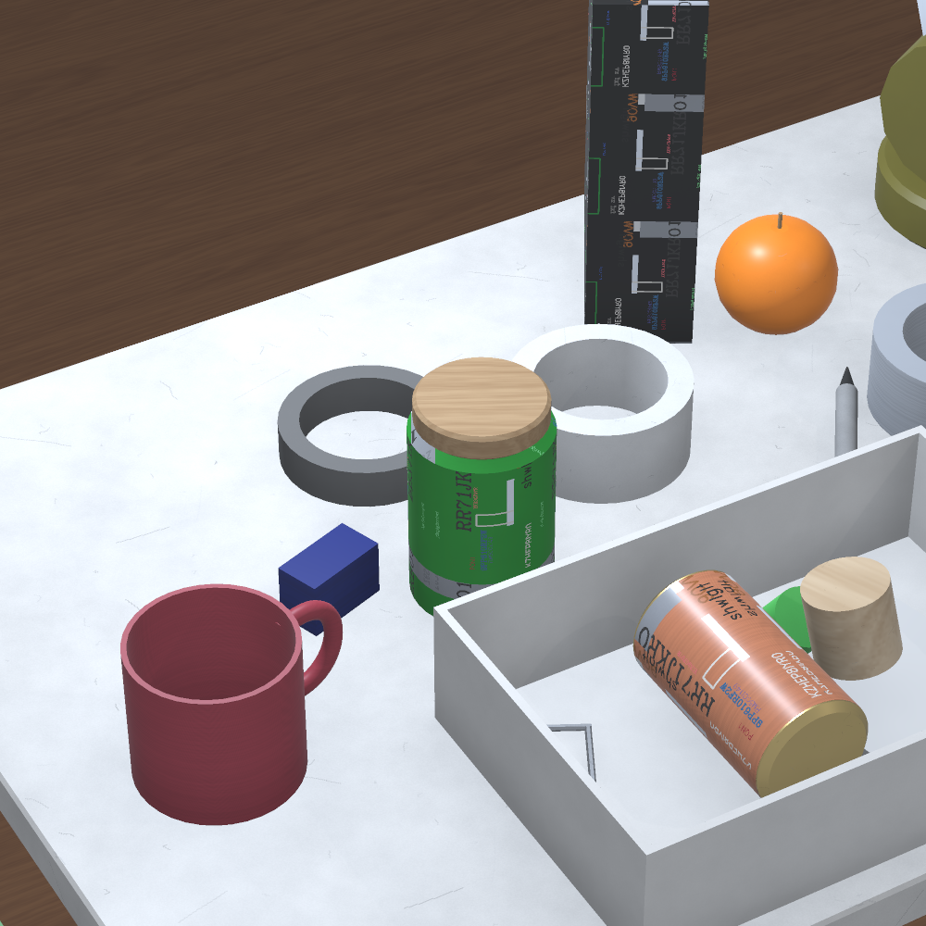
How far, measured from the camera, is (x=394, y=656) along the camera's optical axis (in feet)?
5.552

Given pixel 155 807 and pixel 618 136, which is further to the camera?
pixel 618 136

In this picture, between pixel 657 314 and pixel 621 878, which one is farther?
pixel 657 314

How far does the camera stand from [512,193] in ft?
11.201

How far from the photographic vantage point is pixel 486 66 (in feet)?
11.865

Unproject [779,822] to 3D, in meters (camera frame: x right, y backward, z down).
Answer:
(0.149, -1.510, 0.169)

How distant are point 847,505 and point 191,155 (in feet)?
6.092

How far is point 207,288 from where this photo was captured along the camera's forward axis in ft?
10.755

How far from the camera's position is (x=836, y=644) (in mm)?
1610

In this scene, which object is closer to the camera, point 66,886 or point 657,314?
point 66,886

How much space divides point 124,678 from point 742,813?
12.27 inches

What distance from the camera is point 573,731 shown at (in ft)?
5.388

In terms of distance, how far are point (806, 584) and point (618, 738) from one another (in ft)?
0.407

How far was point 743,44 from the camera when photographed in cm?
365.1

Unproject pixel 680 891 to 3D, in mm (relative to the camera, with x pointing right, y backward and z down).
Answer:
(101, -1500, 200)

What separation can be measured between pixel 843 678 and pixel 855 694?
3.7 centimetres

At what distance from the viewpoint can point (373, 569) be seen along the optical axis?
1721mm
